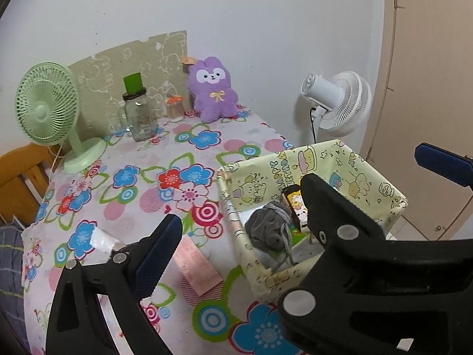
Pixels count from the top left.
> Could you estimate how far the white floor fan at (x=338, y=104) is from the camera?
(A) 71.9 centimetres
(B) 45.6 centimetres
A
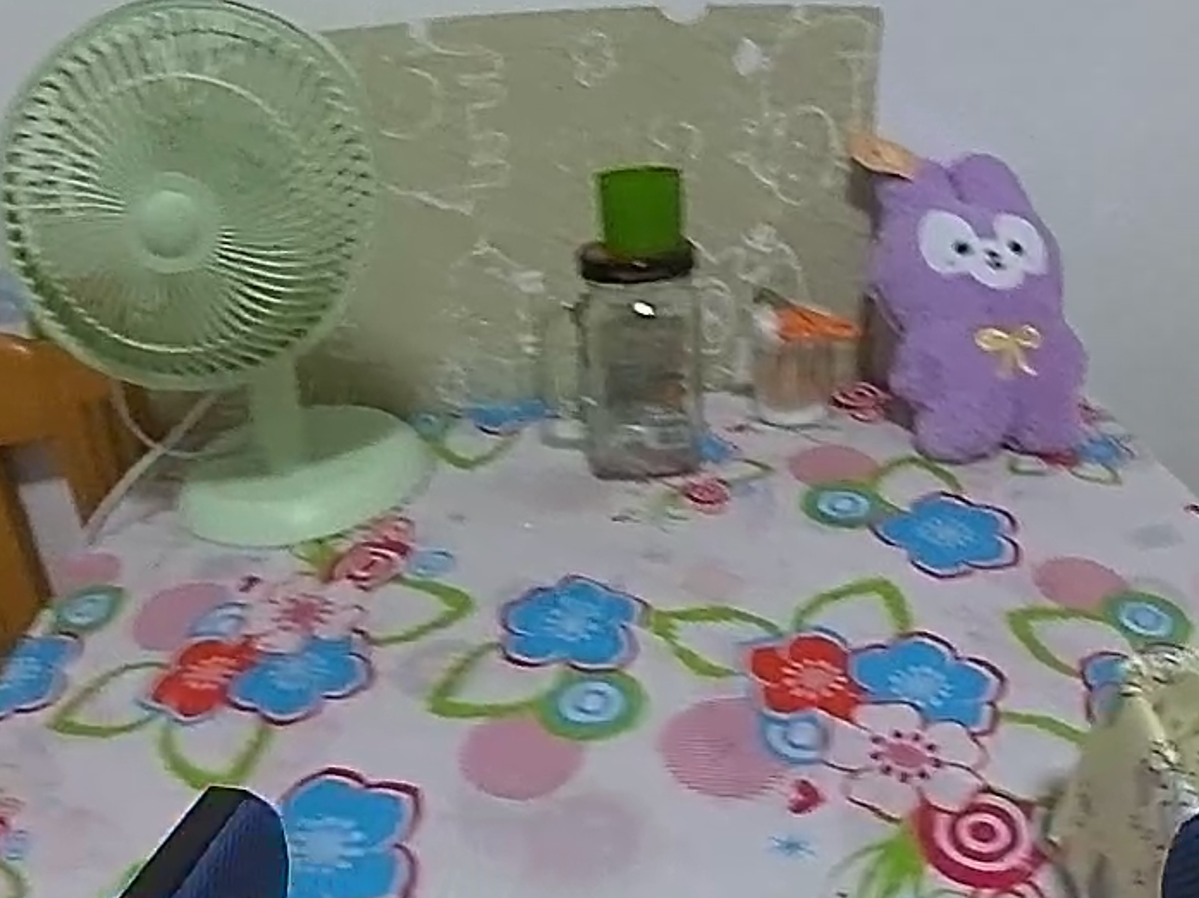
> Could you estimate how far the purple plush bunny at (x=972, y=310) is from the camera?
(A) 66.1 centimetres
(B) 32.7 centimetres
A
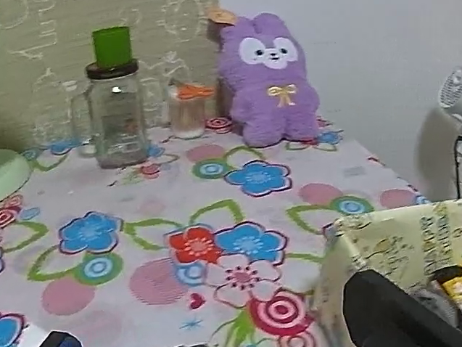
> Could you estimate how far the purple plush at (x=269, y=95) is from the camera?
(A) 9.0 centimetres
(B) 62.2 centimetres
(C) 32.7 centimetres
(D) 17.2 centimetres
B
